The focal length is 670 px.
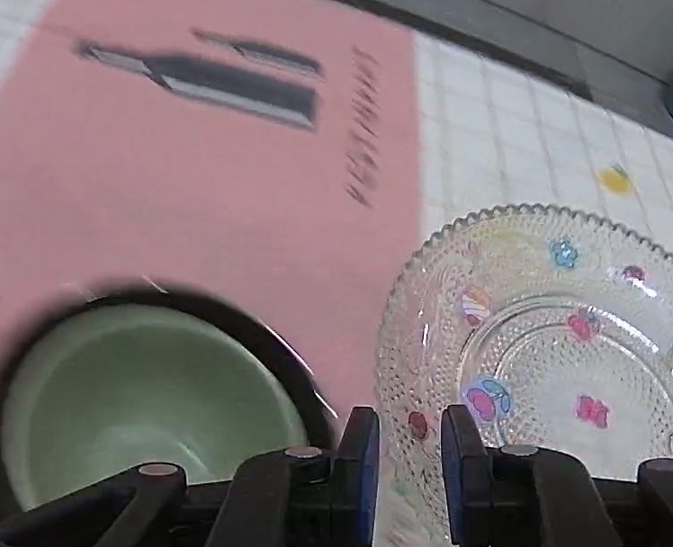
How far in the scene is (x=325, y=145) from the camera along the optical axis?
445 mm

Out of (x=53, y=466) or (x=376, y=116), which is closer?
(x=53, y=466)

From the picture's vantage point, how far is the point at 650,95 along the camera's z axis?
1578 mm

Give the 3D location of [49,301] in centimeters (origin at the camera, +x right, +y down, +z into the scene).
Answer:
(-14.5, 1.4, 31.6)

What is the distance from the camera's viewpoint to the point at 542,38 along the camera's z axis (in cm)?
151.6

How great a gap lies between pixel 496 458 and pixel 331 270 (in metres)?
0.28

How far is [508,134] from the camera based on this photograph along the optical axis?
0.53m

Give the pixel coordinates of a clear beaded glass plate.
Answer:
[583,354]

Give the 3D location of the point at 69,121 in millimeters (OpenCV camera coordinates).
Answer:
(-165, -91, 381)

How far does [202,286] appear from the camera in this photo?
353 mm

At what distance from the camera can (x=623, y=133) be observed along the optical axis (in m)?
0.61

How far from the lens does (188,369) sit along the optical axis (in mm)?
236

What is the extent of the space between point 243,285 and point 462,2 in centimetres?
132.3

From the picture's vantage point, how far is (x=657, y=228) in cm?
53.5

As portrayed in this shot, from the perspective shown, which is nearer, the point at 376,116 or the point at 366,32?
the point at 376,116

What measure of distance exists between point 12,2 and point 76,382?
340 millimetres

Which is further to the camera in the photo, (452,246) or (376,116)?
(376,116)
